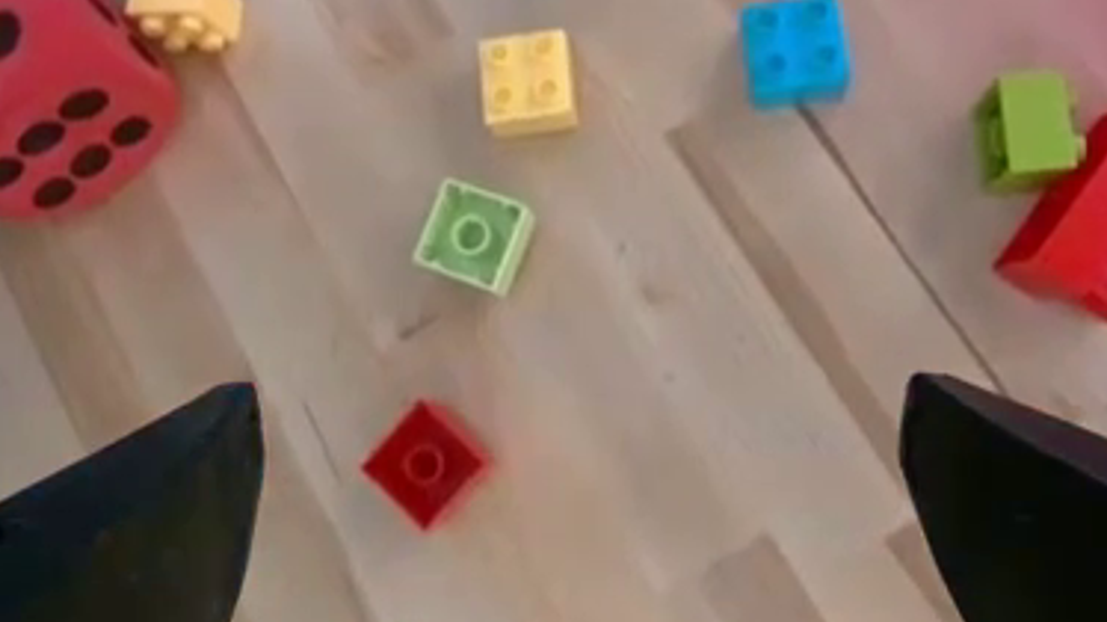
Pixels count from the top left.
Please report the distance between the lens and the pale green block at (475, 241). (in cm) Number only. 34.0
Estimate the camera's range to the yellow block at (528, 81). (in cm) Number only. 34.3
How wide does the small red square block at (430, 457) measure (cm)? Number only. 3.4
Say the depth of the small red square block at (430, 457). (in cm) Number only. 32.8
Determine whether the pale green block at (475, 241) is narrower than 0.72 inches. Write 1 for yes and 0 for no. 0
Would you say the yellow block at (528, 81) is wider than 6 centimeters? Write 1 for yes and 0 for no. 0
